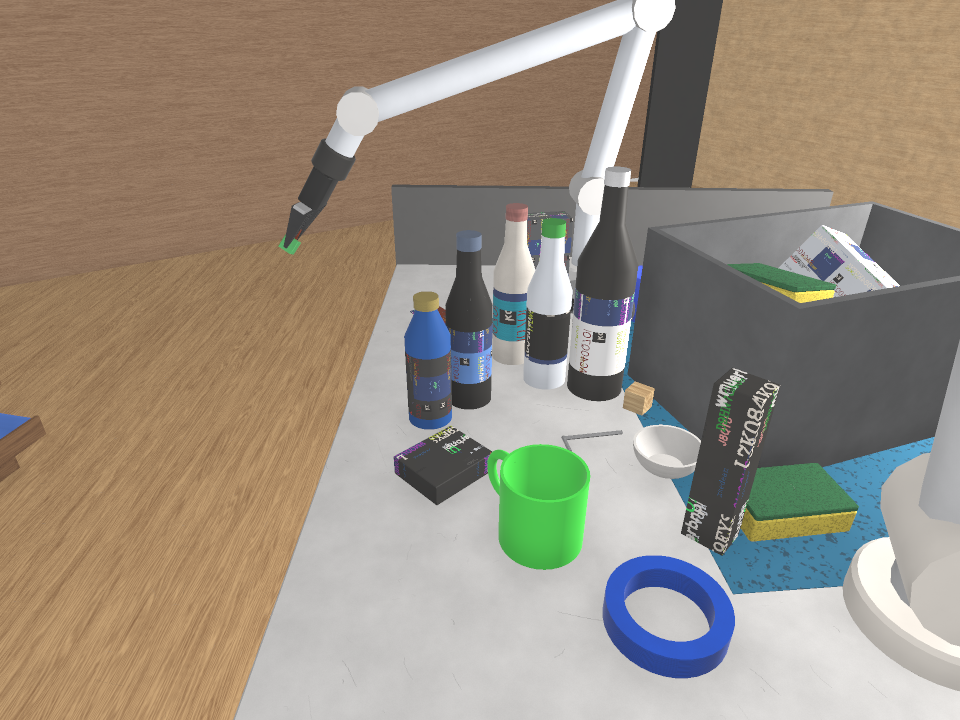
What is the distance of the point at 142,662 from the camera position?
1435 millimetres

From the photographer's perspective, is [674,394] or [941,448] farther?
[674,394]

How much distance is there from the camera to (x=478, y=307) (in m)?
0.78

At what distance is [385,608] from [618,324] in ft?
1.46

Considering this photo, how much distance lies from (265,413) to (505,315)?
161.8 cm

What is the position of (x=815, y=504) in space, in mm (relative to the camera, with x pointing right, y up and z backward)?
(337, -145, -642)

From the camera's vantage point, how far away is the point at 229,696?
53.79 inches

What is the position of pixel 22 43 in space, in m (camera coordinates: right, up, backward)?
(-2.085, 1.442, -2.909)

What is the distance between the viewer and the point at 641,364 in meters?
0.89

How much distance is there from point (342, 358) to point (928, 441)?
2.17 metres

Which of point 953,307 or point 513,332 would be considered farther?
point 513,332

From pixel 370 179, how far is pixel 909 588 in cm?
396.1

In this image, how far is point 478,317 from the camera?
2.571 feet

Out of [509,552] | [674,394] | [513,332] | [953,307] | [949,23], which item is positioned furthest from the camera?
[949,23]

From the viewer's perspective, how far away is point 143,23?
3.12 m

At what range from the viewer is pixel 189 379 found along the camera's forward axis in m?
2.49

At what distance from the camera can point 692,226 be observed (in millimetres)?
830
